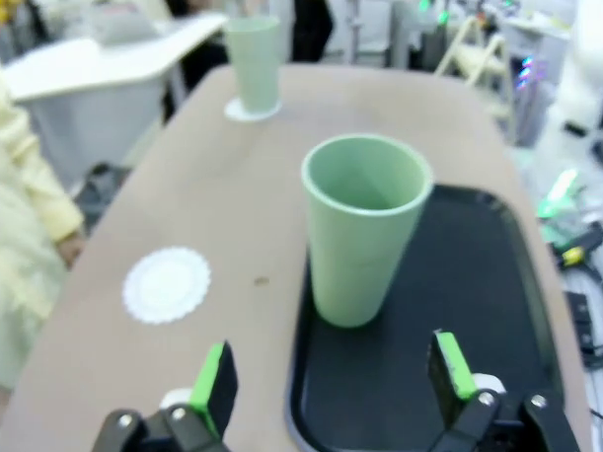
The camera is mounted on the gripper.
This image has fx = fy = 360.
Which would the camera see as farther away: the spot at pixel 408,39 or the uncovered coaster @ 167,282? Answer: spot at pixel 408,39
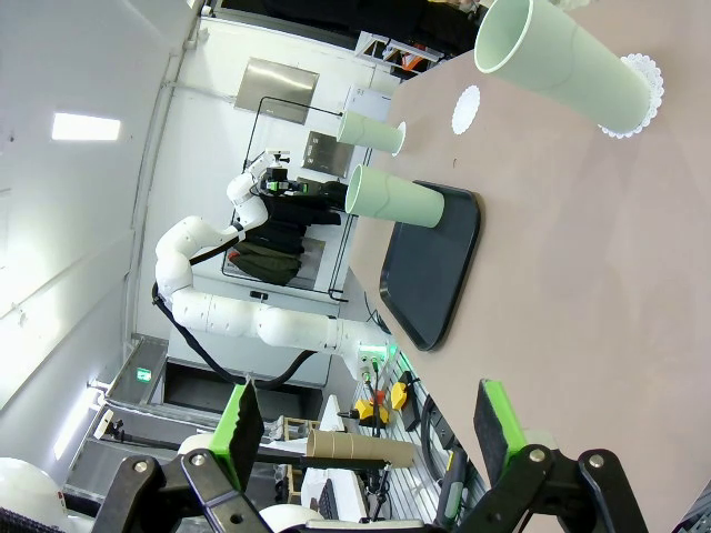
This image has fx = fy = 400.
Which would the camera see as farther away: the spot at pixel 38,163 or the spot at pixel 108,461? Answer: spot at pixel 108,461
